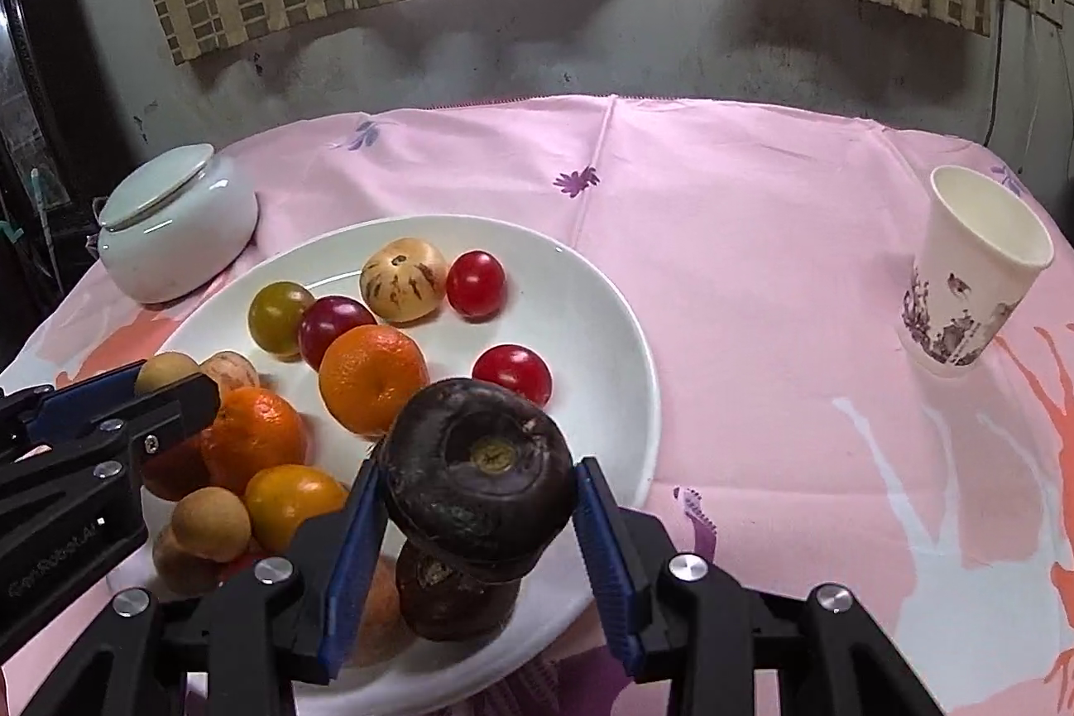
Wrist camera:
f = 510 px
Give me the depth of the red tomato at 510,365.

19.5 cm

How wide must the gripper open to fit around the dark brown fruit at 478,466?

4.4 cm

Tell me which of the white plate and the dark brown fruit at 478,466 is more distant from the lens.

the white plate

